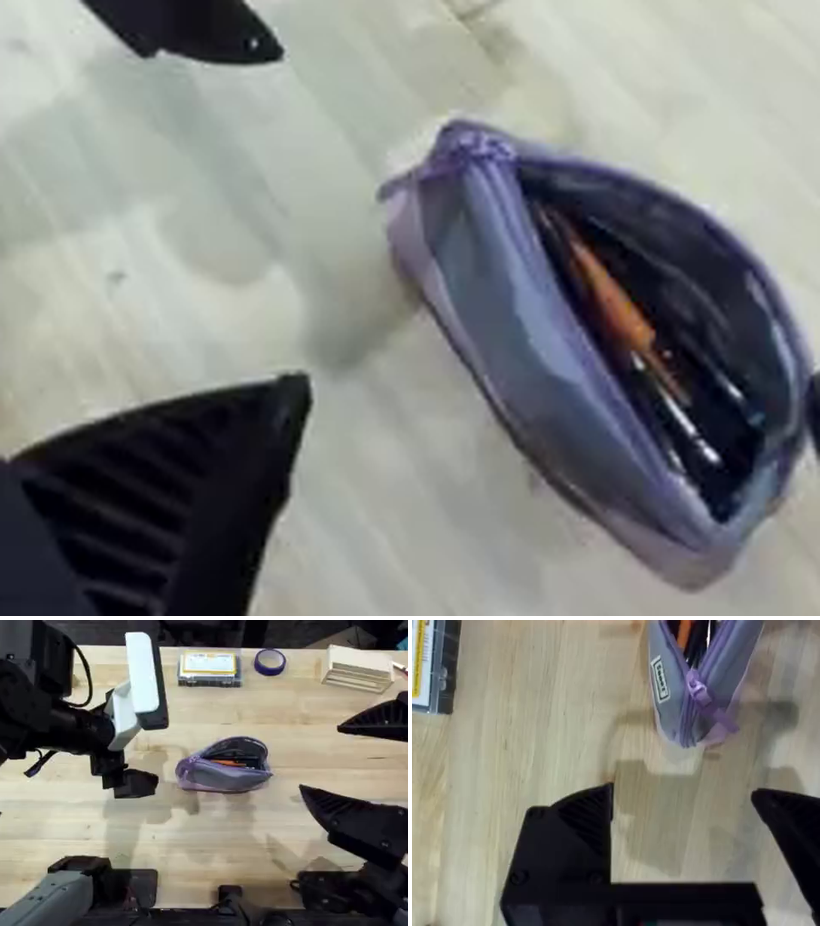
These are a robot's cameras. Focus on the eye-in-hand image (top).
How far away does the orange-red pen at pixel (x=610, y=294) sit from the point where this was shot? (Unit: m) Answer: ~0.485 m
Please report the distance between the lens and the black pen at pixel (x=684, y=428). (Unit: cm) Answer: ~47.1 cm
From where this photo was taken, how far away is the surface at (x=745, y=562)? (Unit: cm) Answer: ~47.1 cm
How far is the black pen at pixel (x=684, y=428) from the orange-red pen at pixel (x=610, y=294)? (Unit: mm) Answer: ~67 mm
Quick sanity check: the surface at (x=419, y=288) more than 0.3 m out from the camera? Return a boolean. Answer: true
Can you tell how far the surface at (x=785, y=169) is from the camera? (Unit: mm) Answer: ~556 mm
